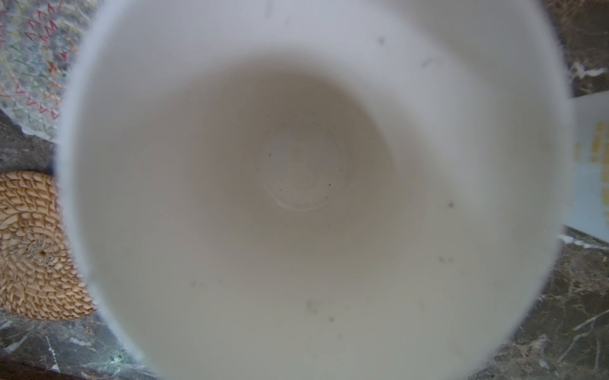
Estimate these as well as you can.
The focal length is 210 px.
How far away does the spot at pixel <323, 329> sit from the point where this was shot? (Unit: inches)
About 2.8 in

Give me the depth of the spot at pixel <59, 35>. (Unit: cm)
About 12.4 cm

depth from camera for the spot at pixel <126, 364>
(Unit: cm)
About 17.9 cm

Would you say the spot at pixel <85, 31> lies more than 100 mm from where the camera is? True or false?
True

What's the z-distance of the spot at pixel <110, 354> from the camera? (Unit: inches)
About 6.9 in

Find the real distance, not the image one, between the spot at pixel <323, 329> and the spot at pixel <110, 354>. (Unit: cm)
About 21.4 cm

